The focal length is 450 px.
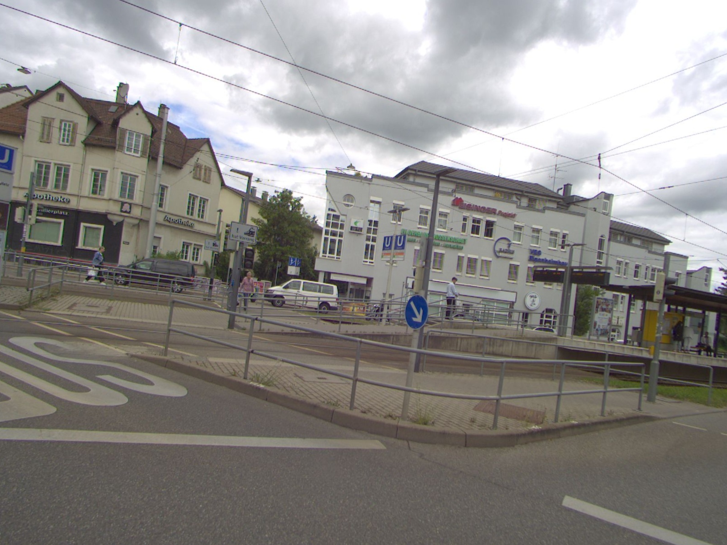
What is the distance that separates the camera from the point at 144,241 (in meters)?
34.3

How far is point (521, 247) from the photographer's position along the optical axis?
38473 mm

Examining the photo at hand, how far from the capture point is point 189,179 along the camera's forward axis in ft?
124

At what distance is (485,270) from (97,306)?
30.7m

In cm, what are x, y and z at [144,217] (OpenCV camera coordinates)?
(-1657, -402, 3408)

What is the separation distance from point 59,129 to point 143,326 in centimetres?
2955

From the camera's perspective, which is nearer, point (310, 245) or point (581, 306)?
point (581, 306)

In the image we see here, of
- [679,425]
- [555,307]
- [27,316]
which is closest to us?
[679,425]

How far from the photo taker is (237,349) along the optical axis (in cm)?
914

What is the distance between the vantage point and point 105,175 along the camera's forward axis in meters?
32.7

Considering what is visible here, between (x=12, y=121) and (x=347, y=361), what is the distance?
36166mm

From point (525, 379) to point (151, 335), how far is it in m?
8.55

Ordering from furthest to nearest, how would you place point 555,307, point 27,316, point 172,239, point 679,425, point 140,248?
1. point 555,307
2. point 172,239
3. point 140,248
4. point 27,316
5. point 679,425

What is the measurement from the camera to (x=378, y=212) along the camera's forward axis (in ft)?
118

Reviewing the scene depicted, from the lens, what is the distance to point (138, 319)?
37.7ft

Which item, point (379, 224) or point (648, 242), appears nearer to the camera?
point (379, 224)

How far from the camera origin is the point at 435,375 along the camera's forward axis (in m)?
9.28

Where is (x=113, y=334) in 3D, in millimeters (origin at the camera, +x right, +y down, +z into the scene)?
(-4992, 1202, 8947)

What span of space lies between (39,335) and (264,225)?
3743 centimetres

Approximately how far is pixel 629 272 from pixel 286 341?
4436cm

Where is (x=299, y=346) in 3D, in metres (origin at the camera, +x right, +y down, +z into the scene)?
(-1.58, 1.77, 11.03)

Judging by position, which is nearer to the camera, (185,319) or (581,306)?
(185,319)

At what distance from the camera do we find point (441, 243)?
3698 centimetres
